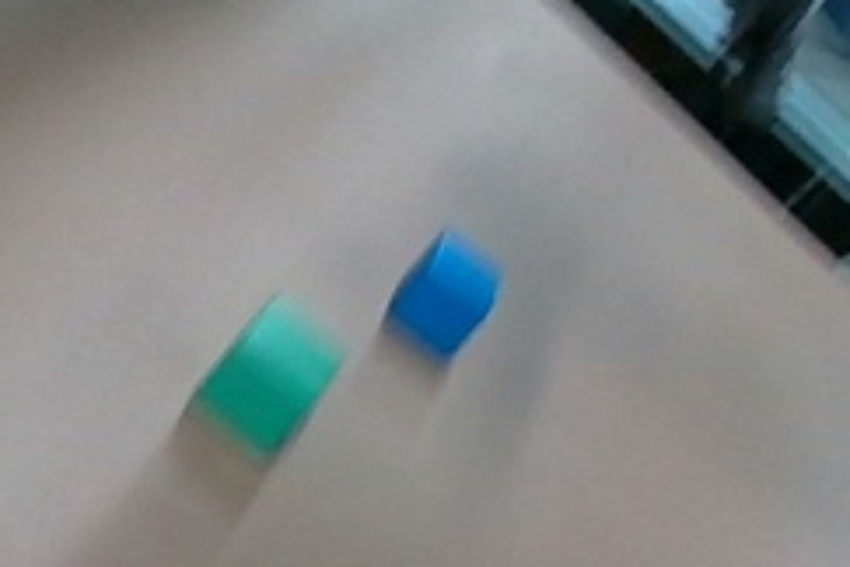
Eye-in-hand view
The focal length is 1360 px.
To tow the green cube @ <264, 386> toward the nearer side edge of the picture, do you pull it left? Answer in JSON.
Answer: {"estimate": "yes"}
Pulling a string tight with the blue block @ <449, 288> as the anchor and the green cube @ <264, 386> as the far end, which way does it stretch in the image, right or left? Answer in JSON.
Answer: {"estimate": "left"}
